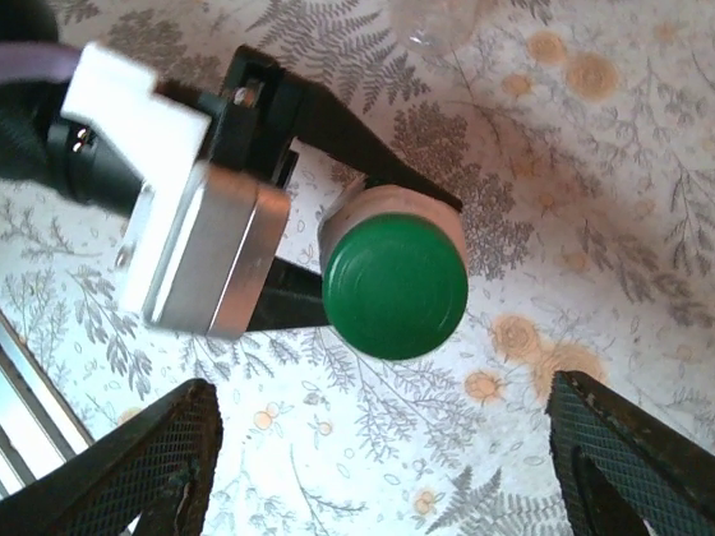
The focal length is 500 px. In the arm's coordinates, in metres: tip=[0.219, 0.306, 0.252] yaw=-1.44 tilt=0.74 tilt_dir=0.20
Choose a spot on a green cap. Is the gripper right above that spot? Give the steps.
Green cap: pixel (395, 286)
Going straight down, the gripper lands at: (406, 379)
Gap right in the image: about 0.001 m
Gap up in the image: about 0.026 m
Image right, in the arm's axes = (cos(yaw), sin(yaw)) = (cos(-1.44), sin(-1.44)) = (0.130, -0.991)
Image up, in the arm's axes = (-sin(yaw), cos(yaw)) = (0.991, 0.130)
Move = gap right * image right + gap up * image up = 0.001 * (0.130, -0.991) + 0.026 * (0.991, 0.130) = (0.026, 0.002) m
Target = tip + move = (0.219, 0.306) + (0.026, 0.002) = (0.245, 0.308) m
Length of the move = sqrt(0.026^2 + 0.002^2) = 0.026 m
Lined up (within 0.02 m)? 0.026 >= 0.02, so no
